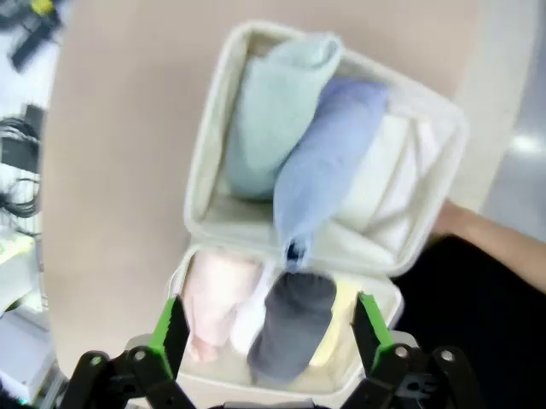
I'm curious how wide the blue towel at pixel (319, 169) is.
Around 71 millimeters
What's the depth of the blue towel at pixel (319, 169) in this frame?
Around 294 millimeters
